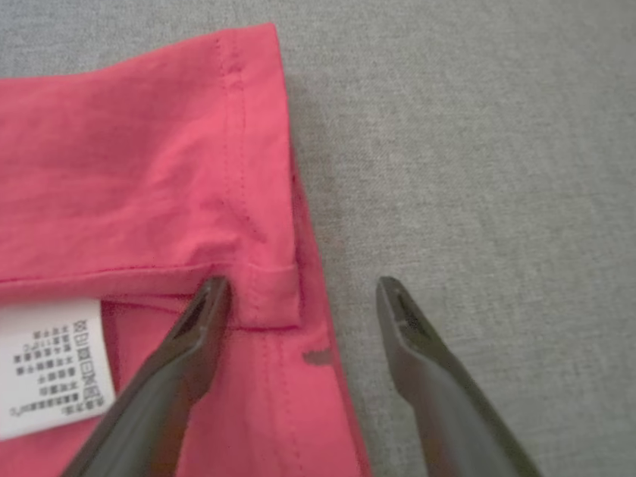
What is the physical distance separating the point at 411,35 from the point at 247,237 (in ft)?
0.365

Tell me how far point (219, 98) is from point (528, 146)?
0.108m

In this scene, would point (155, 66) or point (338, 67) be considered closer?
point (155, 66)

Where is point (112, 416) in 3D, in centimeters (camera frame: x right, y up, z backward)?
(-3.8, -3.3, -6.5)

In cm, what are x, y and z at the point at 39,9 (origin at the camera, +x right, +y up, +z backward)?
(-10.9, 9.0, -14.1)

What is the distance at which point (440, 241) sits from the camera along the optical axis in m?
0.118

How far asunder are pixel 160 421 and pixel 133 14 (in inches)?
5.91

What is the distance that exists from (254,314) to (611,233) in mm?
119

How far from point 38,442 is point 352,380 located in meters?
0.084

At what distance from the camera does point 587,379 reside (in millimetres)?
107

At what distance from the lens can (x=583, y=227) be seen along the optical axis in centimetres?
12.6

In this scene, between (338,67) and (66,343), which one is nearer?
(66,343)

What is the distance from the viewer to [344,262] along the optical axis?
0.111 m

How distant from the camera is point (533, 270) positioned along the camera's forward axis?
0.118m

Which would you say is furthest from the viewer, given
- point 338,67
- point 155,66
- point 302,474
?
point 338,67

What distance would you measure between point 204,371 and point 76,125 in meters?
0.081

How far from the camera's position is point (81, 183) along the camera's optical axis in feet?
0.345

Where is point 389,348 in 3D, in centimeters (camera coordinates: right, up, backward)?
(1.7, -2.6, -8.9)

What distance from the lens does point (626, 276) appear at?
0.396ft

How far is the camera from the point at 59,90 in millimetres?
109

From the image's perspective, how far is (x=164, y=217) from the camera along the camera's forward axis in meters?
0.107

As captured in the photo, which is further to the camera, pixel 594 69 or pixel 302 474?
pixel 594 69

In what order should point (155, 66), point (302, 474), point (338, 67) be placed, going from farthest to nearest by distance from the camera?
point (338, 67) → point (155, 66) → point (302, 474)
